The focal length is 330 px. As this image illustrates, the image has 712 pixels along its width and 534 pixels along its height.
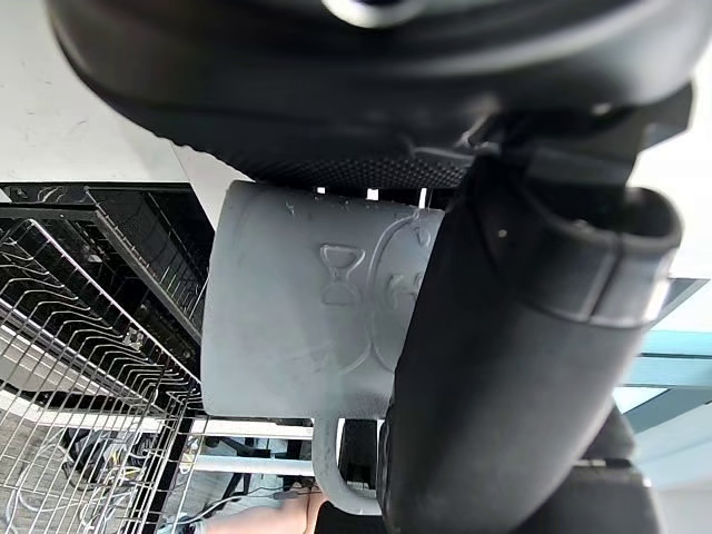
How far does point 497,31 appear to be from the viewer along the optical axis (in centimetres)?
3.5

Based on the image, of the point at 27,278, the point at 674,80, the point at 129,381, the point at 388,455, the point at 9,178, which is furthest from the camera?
the point at 129,381

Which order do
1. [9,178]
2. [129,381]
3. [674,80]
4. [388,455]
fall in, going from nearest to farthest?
[674,80] < [388,455] < [9,178] < [129,381]

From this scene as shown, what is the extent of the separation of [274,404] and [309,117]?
6.5 cm

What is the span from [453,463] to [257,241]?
2.39 inches

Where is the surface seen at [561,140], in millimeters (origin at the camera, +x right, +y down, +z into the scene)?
(23, -17, 41)

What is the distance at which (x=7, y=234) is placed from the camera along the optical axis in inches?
10.84

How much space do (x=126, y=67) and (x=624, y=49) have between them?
0.060 metres

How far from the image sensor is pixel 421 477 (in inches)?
2.09

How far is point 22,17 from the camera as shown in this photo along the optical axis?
141mm

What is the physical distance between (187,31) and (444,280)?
0.147ft

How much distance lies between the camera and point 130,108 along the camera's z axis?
4.9 centimetres

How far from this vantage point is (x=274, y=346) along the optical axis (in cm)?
7.9

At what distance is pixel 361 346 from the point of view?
0.261ft

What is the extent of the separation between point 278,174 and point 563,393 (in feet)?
0.237

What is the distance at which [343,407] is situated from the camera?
0.267 feet

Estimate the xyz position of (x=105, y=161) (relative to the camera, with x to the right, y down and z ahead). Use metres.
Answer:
(-0.168, -0.076, 0.209)

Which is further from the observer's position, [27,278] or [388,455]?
[27,278]

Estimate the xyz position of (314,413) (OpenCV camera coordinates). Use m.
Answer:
(-0.014, 0.032, 0.082)

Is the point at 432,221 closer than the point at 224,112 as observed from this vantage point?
No

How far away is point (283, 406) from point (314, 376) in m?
0.011

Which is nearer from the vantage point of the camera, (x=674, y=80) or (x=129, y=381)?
(x=674, y=80)

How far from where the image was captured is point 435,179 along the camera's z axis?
74 millimetres
